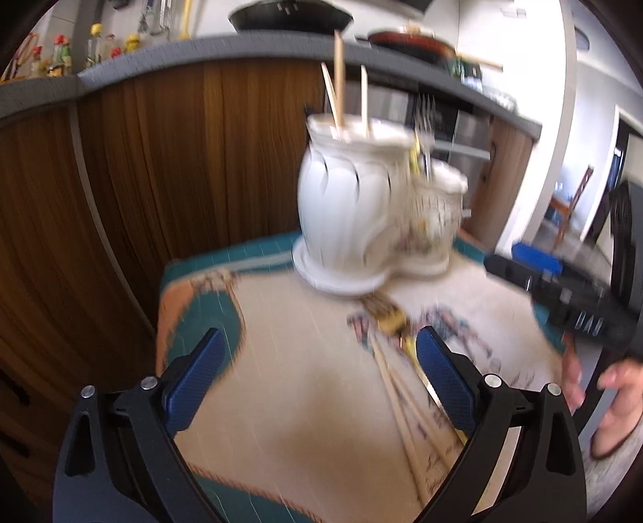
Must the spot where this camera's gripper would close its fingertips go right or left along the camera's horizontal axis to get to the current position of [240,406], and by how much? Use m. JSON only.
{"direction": "left", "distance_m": 0.055}

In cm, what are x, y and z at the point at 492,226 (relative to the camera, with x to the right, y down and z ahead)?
(79.6, -17.1, 92.3)

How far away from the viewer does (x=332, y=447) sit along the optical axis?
0.131 m

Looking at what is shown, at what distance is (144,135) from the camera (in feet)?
0.991

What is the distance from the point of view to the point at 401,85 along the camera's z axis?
20.12 inches

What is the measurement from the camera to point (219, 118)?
13.55 inches

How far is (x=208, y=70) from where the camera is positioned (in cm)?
28.0

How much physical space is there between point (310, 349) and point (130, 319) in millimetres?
487

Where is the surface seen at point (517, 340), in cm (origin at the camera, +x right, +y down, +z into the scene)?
(21.8, 8.3, 19.6)

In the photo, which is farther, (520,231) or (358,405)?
(520,231)

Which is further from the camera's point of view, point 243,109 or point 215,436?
point 243,109

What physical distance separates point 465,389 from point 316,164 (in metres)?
0.163

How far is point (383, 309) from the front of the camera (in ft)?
0.709

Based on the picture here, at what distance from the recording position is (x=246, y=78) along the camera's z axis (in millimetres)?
316

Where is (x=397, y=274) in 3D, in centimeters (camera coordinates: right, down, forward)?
(8.9, 1.2, 26.8)

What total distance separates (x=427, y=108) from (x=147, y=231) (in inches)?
26.77

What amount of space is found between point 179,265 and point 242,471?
0.746 feet

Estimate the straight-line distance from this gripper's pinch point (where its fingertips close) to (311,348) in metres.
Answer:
0.071

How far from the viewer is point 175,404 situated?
0.060 metres

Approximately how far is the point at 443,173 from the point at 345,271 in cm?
15.4

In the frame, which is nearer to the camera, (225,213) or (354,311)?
(354,311)

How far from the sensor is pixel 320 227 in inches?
7.51

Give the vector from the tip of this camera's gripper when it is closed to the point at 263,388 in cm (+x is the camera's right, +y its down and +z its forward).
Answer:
(-4.0, 5.6, 3.1)

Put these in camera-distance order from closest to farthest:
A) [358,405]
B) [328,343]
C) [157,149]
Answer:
[358,405]
[328,343]
[157,149]

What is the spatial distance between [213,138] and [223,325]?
0.332 metres

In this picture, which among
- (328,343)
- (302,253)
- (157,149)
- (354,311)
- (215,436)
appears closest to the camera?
(215,436)

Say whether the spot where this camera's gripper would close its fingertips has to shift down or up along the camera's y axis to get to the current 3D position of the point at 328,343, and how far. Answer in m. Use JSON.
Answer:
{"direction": "down", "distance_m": 0.031}
